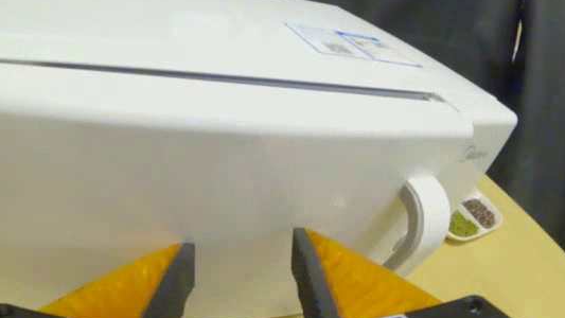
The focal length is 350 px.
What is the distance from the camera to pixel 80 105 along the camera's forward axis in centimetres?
9.5

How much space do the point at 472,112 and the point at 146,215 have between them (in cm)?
18.8

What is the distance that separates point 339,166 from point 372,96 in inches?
1.71

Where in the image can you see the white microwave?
[152,151]

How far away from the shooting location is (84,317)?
0.266 feet

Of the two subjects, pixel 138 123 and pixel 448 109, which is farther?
pixel 448 109

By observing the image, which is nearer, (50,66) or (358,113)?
(50,66)

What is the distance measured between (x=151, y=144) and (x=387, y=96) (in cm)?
11.7

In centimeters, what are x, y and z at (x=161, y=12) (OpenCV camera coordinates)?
(-8.1, -11.0, 19.7)

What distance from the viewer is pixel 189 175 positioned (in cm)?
12.5

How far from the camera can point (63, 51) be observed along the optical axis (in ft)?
0.373

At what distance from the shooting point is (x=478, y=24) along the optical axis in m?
0.851

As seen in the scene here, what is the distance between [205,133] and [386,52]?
0.629 ft

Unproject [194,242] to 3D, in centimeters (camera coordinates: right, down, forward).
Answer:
(-4.1, 4.7, 15.7)

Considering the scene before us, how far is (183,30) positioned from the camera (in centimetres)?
17.2

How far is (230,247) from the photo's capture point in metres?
0.168

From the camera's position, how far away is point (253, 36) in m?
0.195

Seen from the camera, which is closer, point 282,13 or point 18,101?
point 18,101
